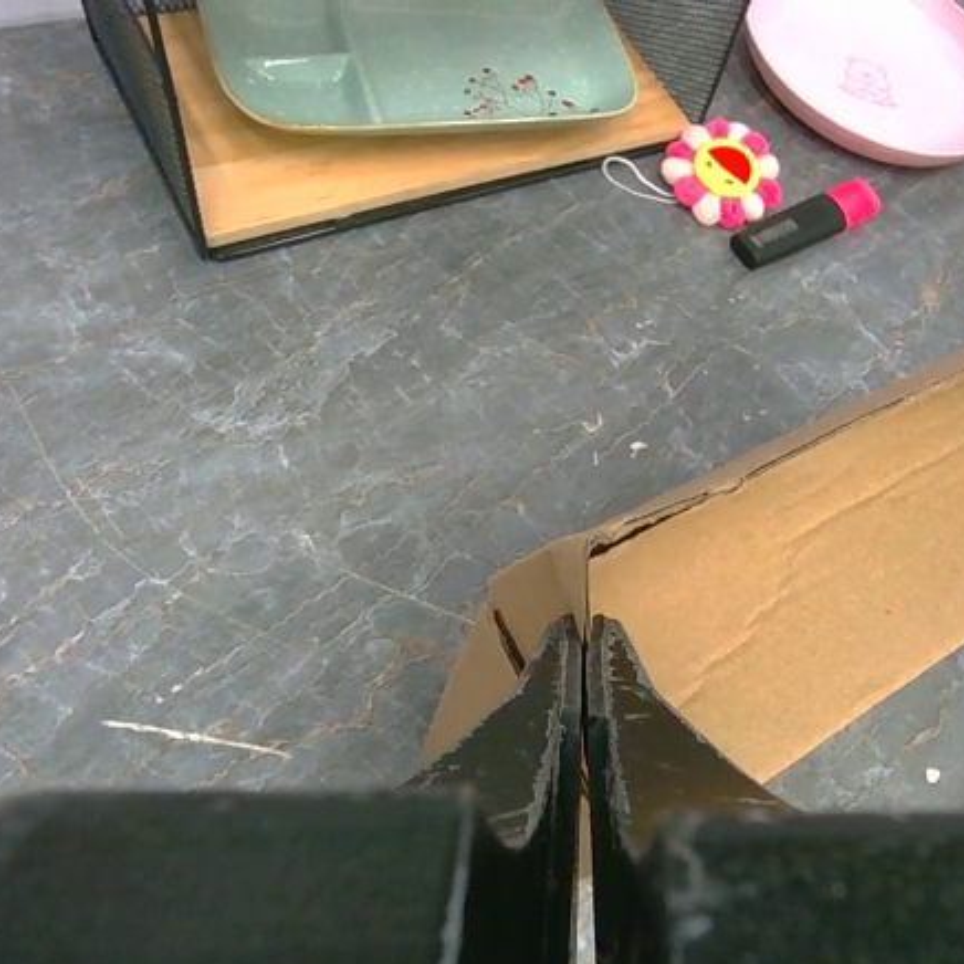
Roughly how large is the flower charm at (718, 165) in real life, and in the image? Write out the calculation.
Real size ≈ 6.7 cm
Edge pixels: (694, 126), (752, 220)
Size in the image = √((752 − 694)² + (220 − 126)²) = 110 px
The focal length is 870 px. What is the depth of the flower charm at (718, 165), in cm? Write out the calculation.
Distance from the camera = focal length × real size ÷ size in the image = 870 × 6.7 ÷ 110 = 53.0 cm
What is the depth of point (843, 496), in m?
0.225
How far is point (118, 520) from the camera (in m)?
0.348
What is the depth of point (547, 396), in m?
0.424
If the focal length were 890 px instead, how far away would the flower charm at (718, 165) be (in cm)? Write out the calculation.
Distance from the camera = focal length × real size ÷ size in the image = 890 × 6.7 ÷ 110 = 54.2 cm
